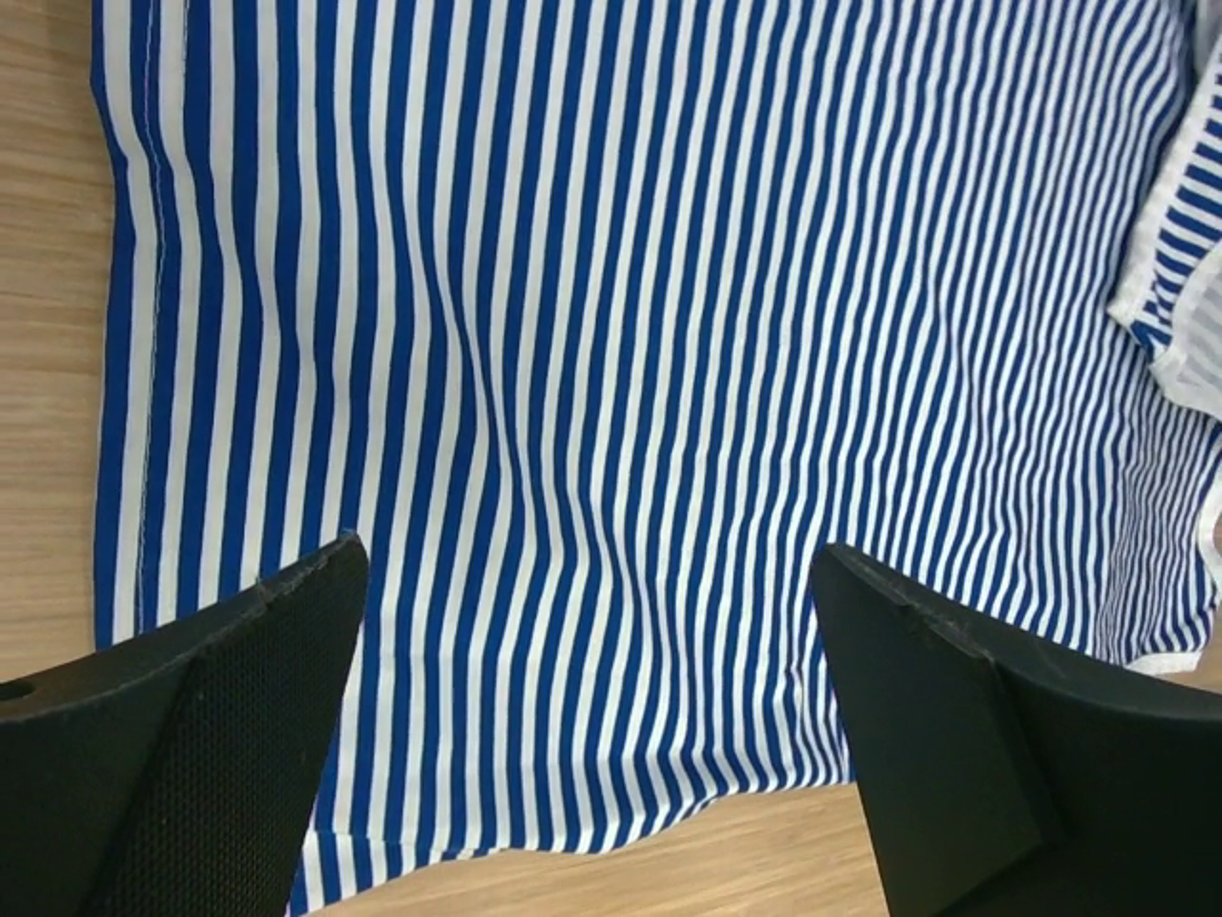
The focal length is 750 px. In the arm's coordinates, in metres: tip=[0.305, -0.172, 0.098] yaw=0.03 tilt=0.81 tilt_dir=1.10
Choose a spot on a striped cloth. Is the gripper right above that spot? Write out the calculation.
Striped cloth: pixel (608, 306)
Going straight down, the gripper lands at: (473, 477)
Error right in the image: about 0.045 m
Error up in the image: about 0.050 m
Image right, in the arm's axes = (cos(yaw), sin(yaw)) = (cos(0.03), sin(0.03)) = (1.000, 0.030)
Image up, in the arm's axes = (-sin(yaw), cos(yaw)) = (-0.030, 1.000)
Move = error right * image right + error up * image up = 0.045 * (1.000, 0.030) + 0.050 * (-0.030, 1.000) = (0.043, 0.051) m
New position = tip + move = (0.305, -0.172) + (0.043, 0.051) = (0.348, -0.121) m
Distance to move = sqrt(0.043^2 + 0.051^2) = 0.067 m
Lined up (within 0.02 m)? 0.067 >= 0.02, so no
